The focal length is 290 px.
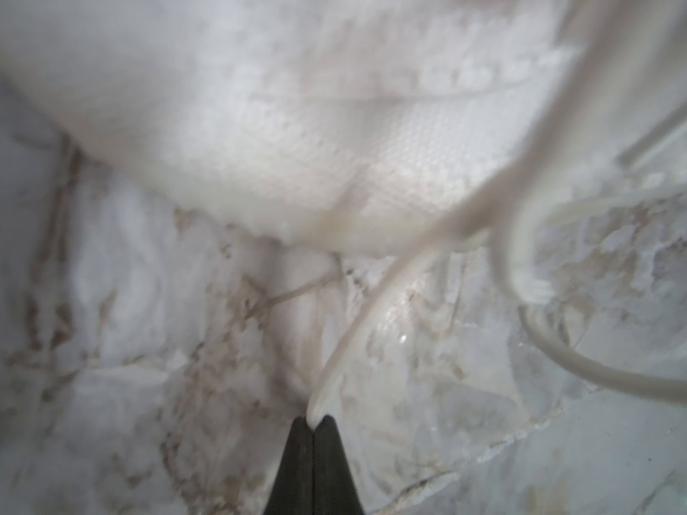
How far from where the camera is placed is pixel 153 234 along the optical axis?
0.07 m

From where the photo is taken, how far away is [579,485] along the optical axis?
0.447 feet

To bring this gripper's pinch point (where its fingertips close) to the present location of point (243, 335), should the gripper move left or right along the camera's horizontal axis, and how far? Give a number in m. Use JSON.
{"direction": "left", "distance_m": 0.021}

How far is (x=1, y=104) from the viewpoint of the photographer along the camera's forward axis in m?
0.06

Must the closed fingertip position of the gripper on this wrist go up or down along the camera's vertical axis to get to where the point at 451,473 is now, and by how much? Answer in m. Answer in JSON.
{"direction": "down", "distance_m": 0.027}

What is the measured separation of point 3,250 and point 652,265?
20.6cm

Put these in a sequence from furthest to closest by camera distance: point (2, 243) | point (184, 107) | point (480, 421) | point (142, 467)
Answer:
point (480, 421), point (142, 467), point (2, 243), point (184, 107)

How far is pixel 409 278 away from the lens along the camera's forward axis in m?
0.09

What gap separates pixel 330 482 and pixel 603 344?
0.12m

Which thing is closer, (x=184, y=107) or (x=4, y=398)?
(x=184, y=107)

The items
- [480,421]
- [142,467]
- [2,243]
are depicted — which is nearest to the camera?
[2,243]

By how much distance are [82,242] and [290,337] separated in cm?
6.3

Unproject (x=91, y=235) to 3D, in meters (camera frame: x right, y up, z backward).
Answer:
(-0.067, 0.005, -0.071)

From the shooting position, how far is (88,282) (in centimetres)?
7.2

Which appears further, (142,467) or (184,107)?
(142,467)

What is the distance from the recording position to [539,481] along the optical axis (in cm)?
13.0

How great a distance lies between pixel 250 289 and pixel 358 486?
0.08 meters

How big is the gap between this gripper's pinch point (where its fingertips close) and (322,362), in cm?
2.1

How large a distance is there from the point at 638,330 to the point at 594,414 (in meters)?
0.04

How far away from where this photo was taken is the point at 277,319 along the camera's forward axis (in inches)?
3.44

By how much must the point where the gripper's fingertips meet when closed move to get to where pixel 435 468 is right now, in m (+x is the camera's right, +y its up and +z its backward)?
(0.045, -0.024, -0.022)

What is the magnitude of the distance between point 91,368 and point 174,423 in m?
0.03

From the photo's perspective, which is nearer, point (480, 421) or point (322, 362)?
point (322, 362)

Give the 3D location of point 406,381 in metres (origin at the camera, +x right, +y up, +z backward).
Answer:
(0.022, -0.041, -0.103)

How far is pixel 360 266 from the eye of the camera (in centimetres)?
9.0

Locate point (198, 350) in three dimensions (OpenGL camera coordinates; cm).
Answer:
(-4.5, -2.7, -8.4)

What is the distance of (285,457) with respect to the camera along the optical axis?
0.238 ft
